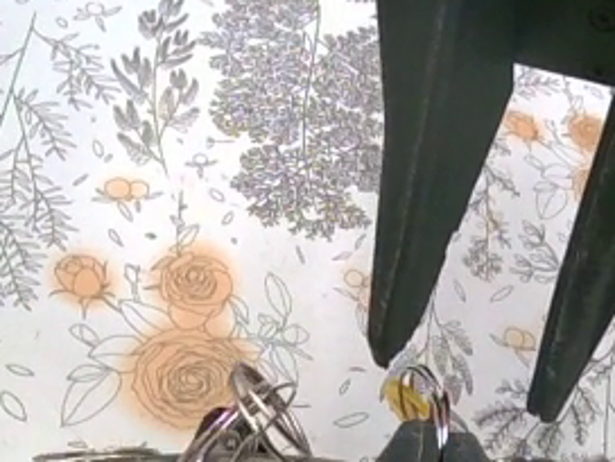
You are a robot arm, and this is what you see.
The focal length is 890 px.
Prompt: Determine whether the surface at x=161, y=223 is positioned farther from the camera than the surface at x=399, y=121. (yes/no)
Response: yes

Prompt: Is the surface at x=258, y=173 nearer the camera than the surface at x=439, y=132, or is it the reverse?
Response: surface at x=439, y=132

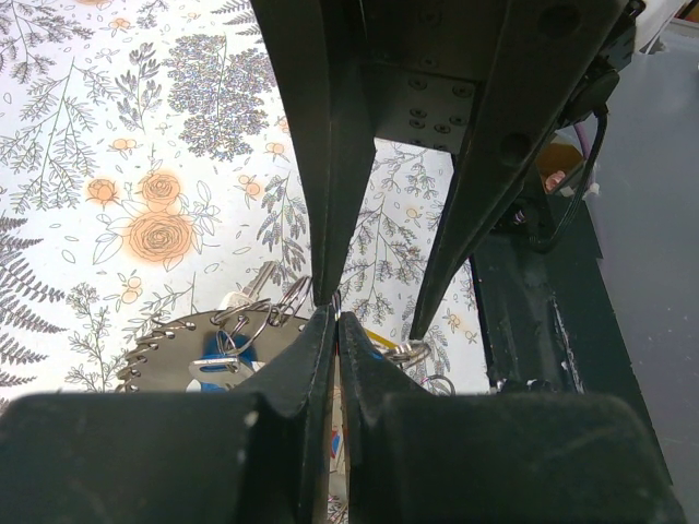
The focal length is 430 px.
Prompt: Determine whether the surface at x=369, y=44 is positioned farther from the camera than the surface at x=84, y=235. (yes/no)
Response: no

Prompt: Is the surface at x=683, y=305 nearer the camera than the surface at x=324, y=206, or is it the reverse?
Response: surface at x=324, y=206

